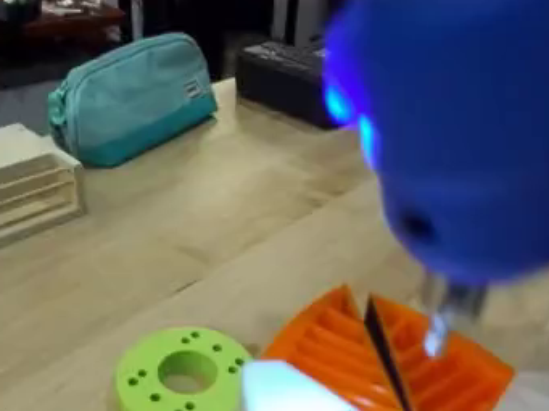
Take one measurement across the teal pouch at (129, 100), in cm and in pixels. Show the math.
Actual size ≈ 10.4 cm
Edges: (106, 54), (152, 146)
Size in pixels = √((152 - 106)² + (146 - 54)²) = 103 px
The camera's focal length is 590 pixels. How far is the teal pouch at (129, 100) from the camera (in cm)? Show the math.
Distance = focal length · actual size / size in pixels = 590 · 10.4 / 103 = 59.6 cm
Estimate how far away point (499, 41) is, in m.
0.069
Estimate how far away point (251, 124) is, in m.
0.733
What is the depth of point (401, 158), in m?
0.088
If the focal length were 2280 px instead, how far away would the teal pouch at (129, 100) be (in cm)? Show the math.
Distance = focal length · actual size / size in pixels = 2280 · 10.4 / 103 = 230.2 cm
